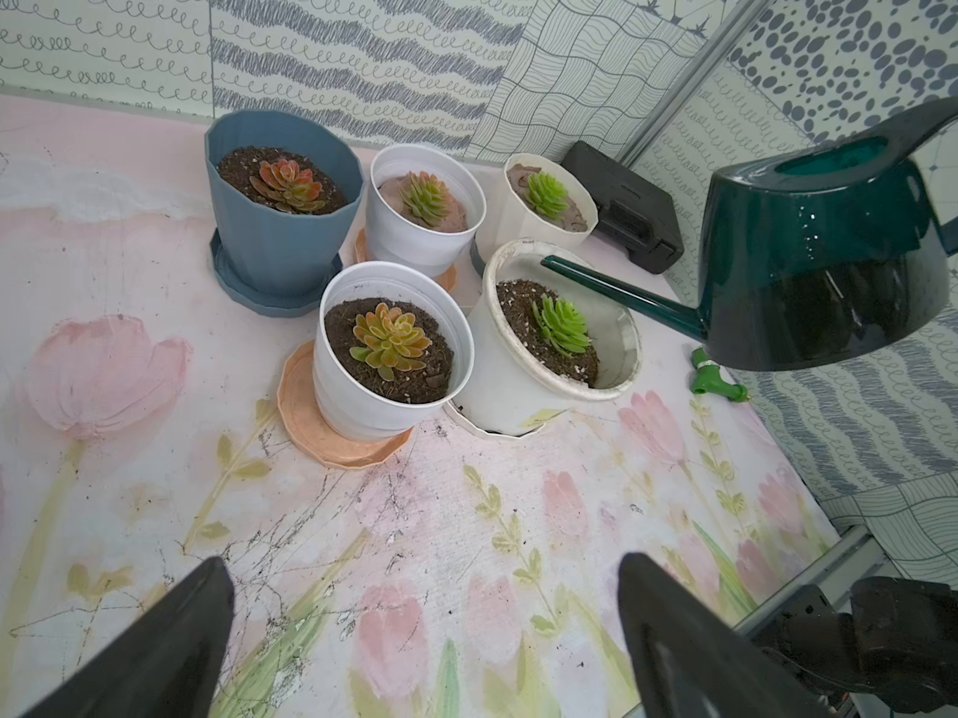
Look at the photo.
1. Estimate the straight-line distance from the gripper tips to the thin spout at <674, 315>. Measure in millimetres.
375 mm
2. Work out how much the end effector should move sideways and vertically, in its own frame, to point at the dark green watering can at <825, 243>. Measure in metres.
0.288 m right and 0.021 m up
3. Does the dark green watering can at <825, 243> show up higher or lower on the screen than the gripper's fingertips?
higher
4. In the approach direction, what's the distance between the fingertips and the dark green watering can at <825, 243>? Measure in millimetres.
227 mm
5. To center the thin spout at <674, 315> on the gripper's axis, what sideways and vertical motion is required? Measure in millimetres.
234 mm right and 56 mm down
